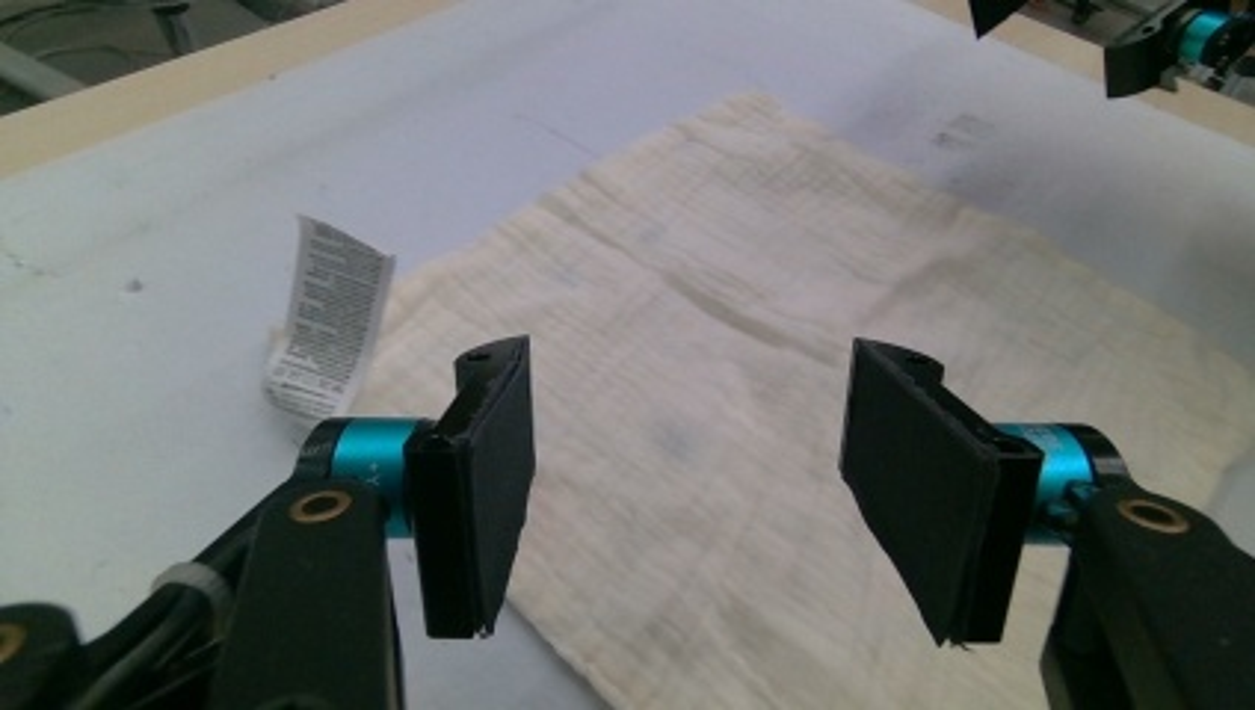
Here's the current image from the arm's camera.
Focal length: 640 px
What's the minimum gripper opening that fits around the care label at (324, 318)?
It measures about 30 millimetres.
